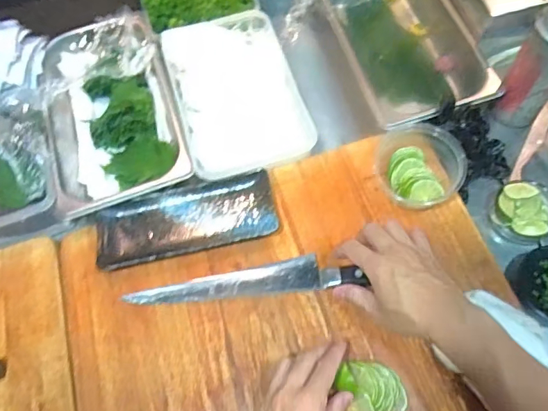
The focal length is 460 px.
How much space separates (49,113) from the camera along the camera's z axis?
646 millimetres

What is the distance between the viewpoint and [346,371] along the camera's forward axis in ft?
1.56

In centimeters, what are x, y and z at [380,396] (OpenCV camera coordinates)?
(10.9, 19.4, 47.3)

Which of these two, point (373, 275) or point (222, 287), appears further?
point (222, 287)

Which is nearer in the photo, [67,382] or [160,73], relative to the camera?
[67,382]

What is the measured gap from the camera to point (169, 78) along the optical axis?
0.63 metres

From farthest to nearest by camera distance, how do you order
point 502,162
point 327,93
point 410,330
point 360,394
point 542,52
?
point 327,93 → point 502,162 → point 542,52 → point 360,394 → point 410,330

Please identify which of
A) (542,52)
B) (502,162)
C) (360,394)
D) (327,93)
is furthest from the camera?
(327,93)

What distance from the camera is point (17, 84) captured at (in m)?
0.63

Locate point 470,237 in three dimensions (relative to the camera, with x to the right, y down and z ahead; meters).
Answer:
(0.231, 0.038, 0.535)

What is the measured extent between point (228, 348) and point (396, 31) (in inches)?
20.47

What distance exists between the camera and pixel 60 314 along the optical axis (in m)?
0.54

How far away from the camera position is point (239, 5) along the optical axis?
685mm

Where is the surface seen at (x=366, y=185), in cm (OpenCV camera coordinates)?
(11.7, -2.5, 57.6)

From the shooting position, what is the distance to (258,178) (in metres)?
0.57

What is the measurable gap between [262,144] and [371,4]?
0.32 metres

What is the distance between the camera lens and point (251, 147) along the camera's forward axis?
60.4cm

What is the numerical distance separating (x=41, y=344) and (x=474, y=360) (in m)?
0.45

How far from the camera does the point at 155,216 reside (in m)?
0.57

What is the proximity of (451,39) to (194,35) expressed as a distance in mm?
392

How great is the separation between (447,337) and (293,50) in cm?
51.2

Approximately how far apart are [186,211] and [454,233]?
0.33m

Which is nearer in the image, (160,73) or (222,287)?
(222,287)
